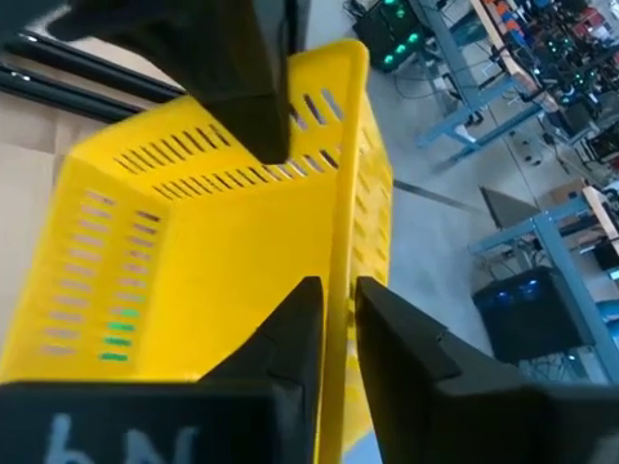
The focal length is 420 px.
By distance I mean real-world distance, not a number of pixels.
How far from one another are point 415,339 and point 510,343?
9.263 feet

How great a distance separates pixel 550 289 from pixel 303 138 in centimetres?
284.9

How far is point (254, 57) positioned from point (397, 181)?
267.9cm

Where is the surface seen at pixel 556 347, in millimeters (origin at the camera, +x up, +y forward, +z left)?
(-670, 2435, -1431)

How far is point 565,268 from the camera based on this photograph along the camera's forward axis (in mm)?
2717

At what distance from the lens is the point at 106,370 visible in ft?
0.712

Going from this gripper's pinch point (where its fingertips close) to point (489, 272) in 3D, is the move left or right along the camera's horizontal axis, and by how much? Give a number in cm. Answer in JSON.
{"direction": "right", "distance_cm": 129.9}

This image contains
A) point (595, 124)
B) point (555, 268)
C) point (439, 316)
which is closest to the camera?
point (439, 316)

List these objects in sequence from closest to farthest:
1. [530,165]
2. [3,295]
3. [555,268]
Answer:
[3,295] → [555,268] → [530,165]

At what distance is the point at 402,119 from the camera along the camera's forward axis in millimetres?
3296

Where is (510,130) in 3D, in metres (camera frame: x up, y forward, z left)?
(0.887, 3.656, -1.751)

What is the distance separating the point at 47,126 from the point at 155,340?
29.1cm

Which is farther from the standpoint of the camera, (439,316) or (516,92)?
(516,92)

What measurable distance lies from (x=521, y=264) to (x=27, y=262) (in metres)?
3.556

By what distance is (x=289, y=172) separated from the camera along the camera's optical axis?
0.194 m

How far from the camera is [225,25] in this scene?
102 mm

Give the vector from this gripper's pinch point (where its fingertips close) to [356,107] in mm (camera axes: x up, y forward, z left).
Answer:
(55, 14, -8)

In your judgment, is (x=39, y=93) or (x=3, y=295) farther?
(x=39, y=93)

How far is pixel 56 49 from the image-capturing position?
41.6 cm

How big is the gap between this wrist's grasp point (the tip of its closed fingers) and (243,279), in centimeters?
10.3

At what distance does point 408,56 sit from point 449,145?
34.83 inches

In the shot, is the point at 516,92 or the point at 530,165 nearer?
the point at 516,92

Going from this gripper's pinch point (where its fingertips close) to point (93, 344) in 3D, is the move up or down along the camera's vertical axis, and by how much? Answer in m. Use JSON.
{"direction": "down", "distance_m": 0.042}

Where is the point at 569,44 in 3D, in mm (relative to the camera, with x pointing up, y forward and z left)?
(1603, 3563, -2215)

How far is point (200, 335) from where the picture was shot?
0.209m

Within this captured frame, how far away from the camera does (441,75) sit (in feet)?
11.805

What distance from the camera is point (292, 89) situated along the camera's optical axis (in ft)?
0.471
